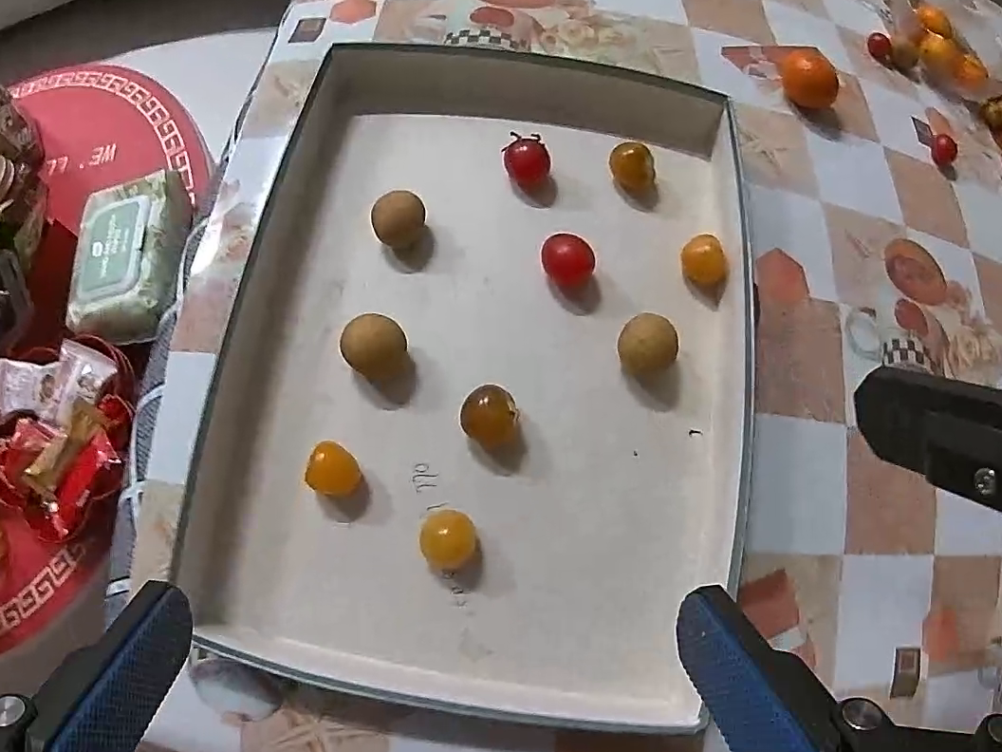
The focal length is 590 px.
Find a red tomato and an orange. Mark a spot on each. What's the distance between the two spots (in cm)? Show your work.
Red tomato: at (565, 255), depth ~ 23.4 cm
Orange: at (812, 84), depth ~ 24.9 cm
Offset across the image ~ 21.2 cm
Depth offset = 24.9 - 23.4 = 1.5 cm
Distance = sqrt(offset across the image**2 + depth offset**2) = sqrt(21.2**2 + 1.5**2) = 21.3 cm
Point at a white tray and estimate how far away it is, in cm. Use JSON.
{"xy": [617, 508], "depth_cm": 22.9}
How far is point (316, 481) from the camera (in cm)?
22.2
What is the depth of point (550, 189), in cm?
26.4
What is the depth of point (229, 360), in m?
0.23
